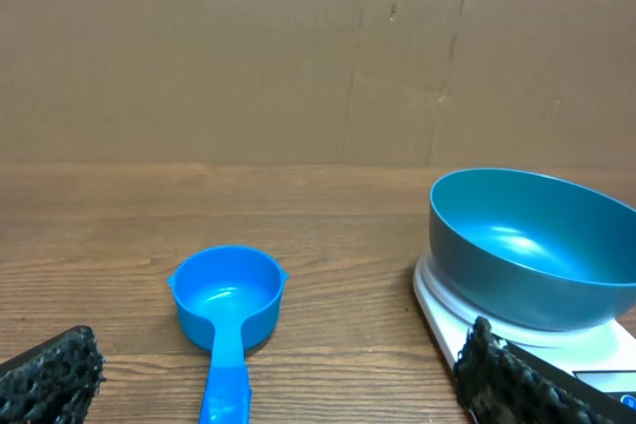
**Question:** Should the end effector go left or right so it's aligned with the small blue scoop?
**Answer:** Left.

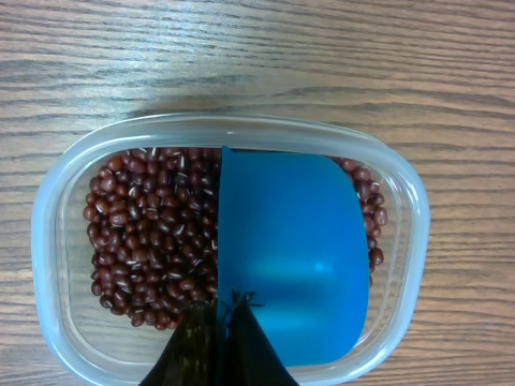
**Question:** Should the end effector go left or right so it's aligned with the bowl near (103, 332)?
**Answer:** Left.

